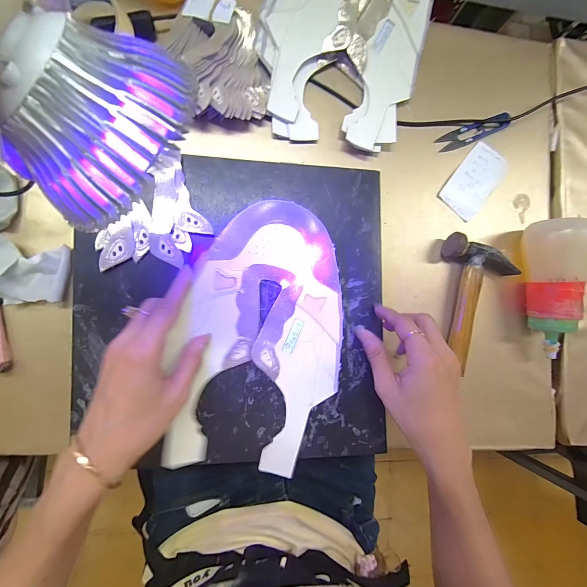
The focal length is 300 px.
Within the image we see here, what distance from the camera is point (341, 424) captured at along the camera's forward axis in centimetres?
30.8

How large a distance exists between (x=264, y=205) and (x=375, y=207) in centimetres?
12.9

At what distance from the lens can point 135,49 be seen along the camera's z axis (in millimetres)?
114

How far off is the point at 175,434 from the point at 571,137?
581 mm

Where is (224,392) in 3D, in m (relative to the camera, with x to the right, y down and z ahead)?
(-0.068, 0.098, 0.294)

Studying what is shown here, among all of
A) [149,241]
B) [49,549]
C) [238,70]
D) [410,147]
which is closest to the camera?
[49,549]

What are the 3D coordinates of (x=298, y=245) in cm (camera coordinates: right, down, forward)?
(0.5, -5.0, 30.8)

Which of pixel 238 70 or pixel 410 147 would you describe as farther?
pixel 410 147

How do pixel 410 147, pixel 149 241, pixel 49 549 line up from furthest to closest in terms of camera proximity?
pixel 410 147, pixel 149 241, pixel 49 549

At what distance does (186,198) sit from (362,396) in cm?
27.1

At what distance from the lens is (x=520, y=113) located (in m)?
0.373

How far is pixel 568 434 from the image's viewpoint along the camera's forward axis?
36.3 centimetres

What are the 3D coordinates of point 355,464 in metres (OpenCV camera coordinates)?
(0.087, 0.242, 0.420)

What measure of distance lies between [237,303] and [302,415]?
13.1 cm

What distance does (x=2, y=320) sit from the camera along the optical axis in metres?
0.289

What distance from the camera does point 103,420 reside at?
0.678 ft

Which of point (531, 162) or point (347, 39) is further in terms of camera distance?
point (531, 162)

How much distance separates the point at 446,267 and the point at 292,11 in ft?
1.091

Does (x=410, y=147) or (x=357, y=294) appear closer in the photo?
(x=357, y=294)

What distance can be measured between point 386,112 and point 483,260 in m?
0.206

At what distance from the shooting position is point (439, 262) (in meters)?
0.358

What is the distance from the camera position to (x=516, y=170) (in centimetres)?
38.2

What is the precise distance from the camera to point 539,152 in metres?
0.385
